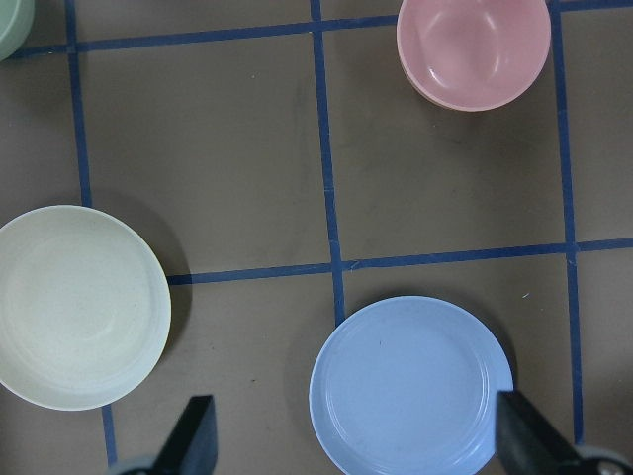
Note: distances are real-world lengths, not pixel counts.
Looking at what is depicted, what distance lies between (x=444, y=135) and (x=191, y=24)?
27.6 centimetres

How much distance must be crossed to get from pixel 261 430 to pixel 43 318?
0.249m

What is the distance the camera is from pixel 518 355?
1.559ft

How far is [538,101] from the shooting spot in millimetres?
463

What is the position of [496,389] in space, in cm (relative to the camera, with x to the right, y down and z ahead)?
(18.1, 15.5, 46.9)

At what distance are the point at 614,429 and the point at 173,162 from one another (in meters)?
0.534

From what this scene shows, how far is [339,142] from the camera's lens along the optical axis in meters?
0.464

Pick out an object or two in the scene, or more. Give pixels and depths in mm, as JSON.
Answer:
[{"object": "light blue plate", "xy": [410, 387], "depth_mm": 473}]

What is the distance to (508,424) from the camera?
0.136m

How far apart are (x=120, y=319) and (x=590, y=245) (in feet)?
1.588

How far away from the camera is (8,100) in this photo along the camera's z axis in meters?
0.460

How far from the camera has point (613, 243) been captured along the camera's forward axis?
1.542ft

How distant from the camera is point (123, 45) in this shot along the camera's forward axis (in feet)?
1.504

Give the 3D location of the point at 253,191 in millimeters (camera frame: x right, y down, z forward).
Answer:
(-66, -47, 465)

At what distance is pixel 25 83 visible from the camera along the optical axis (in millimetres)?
459
